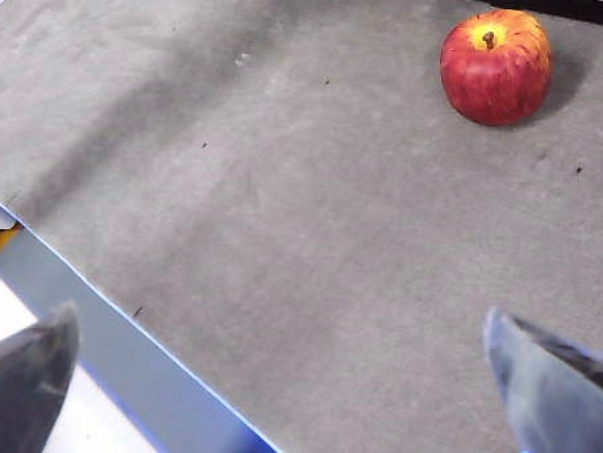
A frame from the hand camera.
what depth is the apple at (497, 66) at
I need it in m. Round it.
0.38 metres
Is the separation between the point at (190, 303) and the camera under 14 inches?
No
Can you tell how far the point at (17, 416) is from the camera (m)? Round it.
0.10 metres
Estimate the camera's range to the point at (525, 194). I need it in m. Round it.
0.39 metres
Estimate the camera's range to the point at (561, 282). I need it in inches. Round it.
14 inches
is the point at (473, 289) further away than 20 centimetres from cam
Yes
